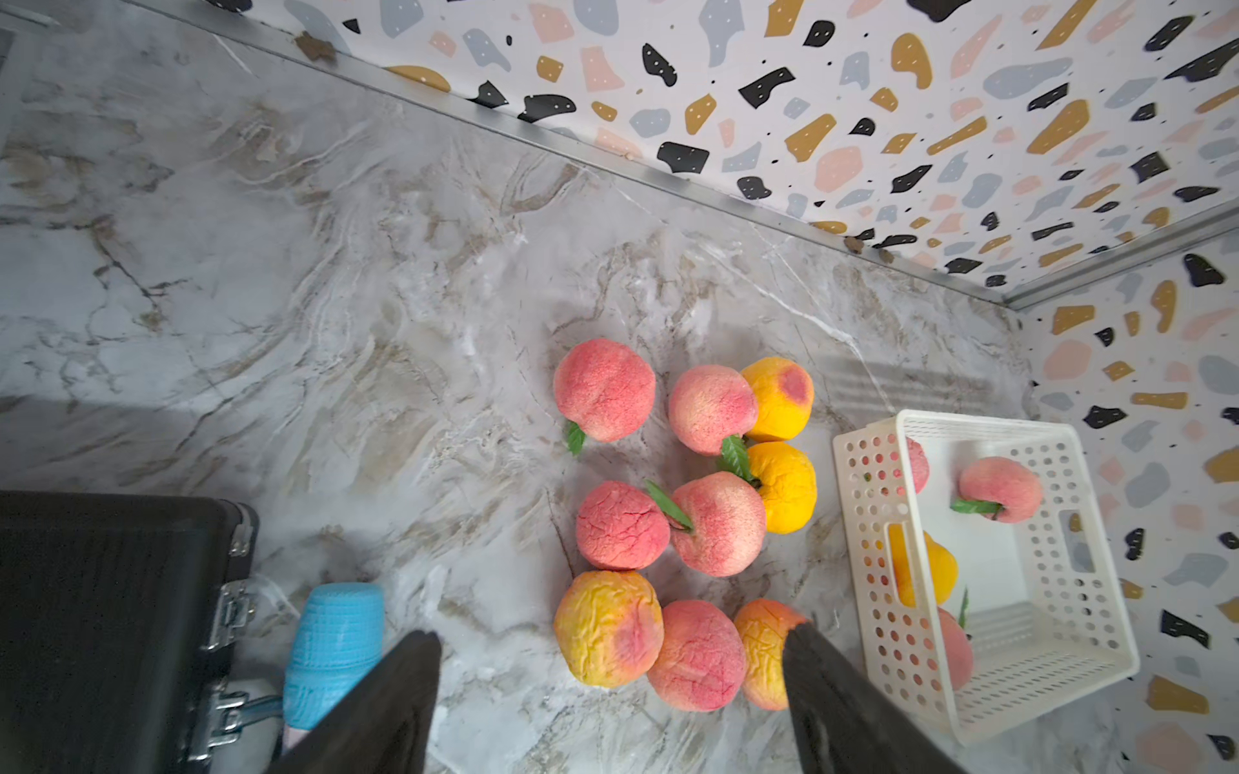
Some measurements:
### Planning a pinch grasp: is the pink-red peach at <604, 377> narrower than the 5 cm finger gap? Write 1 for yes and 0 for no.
0

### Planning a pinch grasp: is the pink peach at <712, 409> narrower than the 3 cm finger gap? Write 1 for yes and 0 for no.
0

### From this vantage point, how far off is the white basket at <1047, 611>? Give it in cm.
Approx. 52.9 cm.

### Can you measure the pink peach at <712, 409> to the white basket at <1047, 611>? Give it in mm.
Approx. 548 mm.

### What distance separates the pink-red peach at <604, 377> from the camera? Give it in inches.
Approx. 11.8 in.

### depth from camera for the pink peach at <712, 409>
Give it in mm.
Approx. 333 mm.

